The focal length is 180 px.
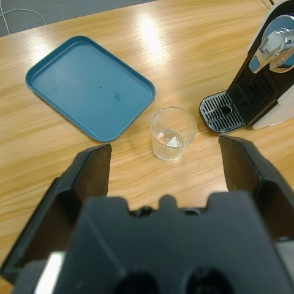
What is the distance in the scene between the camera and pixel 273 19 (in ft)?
0.74

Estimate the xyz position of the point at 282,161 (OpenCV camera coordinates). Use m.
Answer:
(0.270, 0.028, 0.341)

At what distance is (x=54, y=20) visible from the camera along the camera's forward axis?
4.950 ft

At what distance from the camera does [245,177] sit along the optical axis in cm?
8.4

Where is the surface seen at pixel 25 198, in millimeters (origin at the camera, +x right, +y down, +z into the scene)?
(-209, 90, 326)

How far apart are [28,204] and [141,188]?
0.19 meters

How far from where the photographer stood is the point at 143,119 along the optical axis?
0.38m

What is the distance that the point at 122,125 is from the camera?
0.37m

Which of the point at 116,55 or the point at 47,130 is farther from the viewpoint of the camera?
the point at 116,55

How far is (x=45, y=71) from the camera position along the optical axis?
1.365 ft

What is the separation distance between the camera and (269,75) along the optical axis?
25.8cm

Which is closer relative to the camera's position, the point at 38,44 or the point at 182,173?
the point at 182,173

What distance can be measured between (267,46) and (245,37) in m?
0.29

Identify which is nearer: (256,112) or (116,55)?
(256,112)

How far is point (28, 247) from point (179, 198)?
0.942 feet

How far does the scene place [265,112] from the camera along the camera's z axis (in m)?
0.30

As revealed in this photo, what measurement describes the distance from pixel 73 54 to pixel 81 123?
17.3 cm
